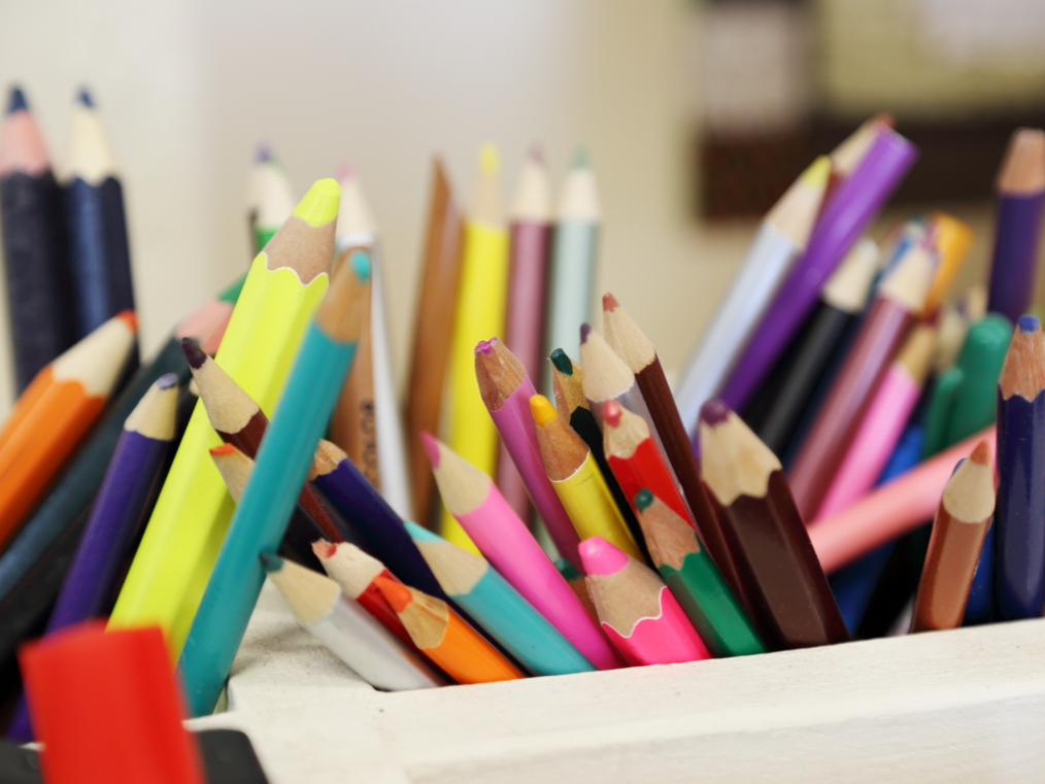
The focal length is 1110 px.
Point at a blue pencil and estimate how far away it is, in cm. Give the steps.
Location: (273, 484)
Opposite edges: (189, 706), (364, 254)
Span in the image = √((364 − 189)² + (706 − 254)²) = 485 px
Real span ≈ 6.0 cm
Depth = focal length × real span / span in the image = 1110 × 6.0 / 485 = 13.7 cm
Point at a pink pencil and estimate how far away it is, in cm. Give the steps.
Location: (514, 549)
Opposite edges: (422, 433), (609, 666)
Span in the image = √((609 − 422)² + (666 − 433)²) = 299 px
Real span ≈ 4.2 cm
Depth = focal length × real span / span in the image = 1110 × 4.2 / 299 = 15.6 cm
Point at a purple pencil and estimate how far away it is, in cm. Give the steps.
Location: (114, 515)
Opposite edges: (15, 741), (172, 374)
Span in the image = √((172 − 15)² + (741 − 374)²) = 399 px
Real span ≈ 5.7 cm
Depth = focal length × real span / span in the image = 1110 × 5.7 / 399 = 15.9 cm
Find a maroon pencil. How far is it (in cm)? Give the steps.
Location: (862, 378)
Opposite edges: (798, 507), (924, 247)
Span in the image = √((924 − 798)² + (507 − 247)²) = 289 px
Real span ≈ 5.7 cm
Depth = focal length × real span / span in the image = 1110 × 5.7 / 289 = 21.9 cm
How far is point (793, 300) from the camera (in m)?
0.23
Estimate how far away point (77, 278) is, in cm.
21.2
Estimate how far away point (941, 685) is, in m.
0.15
